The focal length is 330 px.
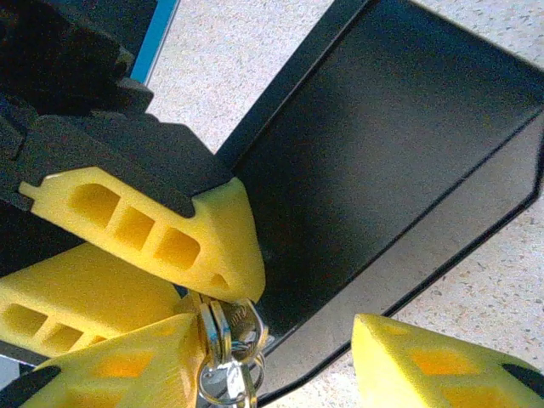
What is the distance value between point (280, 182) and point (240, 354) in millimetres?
65

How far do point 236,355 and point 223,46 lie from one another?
46.4 centimetres

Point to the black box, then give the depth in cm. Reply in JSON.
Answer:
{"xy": [382, 153], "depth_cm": 11.0}

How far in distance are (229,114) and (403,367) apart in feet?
1.340

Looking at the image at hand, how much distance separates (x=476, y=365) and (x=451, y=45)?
0.304 ft

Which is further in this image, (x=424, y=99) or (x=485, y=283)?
(x=485, y=283)

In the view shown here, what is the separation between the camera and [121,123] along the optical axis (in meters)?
0.088

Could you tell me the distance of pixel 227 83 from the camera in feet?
1.466

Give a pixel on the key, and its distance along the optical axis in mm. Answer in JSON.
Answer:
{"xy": [240, 319], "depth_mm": 99}

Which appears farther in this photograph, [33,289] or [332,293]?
[332,293]

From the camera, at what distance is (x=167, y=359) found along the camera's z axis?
0.219 ft

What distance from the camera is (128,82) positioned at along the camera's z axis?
0.123 meters

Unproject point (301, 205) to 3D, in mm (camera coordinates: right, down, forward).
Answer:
(10, -1, 125)

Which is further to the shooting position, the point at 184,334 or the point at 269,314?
the point at 269,314

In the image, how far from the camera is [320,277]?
116 millimetres

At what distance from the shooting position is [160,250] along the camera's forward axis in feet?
0.288

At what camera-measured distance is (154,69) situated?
58.0cm

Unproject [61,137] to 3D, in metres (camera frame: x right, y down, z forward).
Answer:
(-0.047, -0.015, 0.073)

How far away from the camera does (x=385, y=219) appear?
0.106 meters
